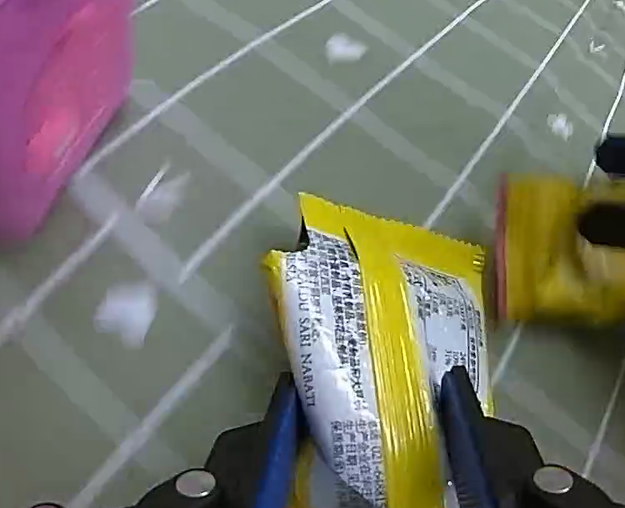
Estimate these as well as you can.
Query: So how far away from us is the spot at (76, 359) in this picture? Tell me briefly.
Result: The spot at (76, 359) sits about 12.4 cm away.
Query: How much farther from the viewer is the spot at (482, 48) than the spot at (542, 349)? Tell me briefly.
Result: 6.4 cm more distance.
Query: Depth to the spot at (425, 341), please. Tell me briefly.
Result: About 12.2 cm from the camera.
Query: what is distance of the spot at (135, 244) to the camera
Tell me briefly.
Result: 14.2 cm from the camera.
Query: please estimate depth for the spot at (475, 440)
Tell me briefly.
Result: Around 8.7 cm.
